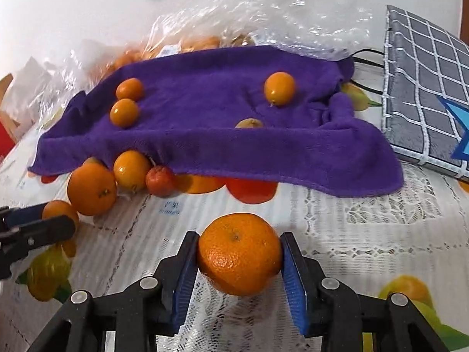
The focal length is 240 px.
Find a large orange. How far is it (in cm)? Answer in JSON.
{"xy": [240, 252], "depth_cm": 9.6}
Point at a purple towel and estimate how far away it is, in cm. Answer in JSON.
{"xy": [312, 142], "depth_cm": 14.4}
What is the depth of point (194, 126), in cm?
22.7
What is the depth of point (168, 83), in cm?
32.0
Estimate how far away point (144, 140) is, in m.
0.174
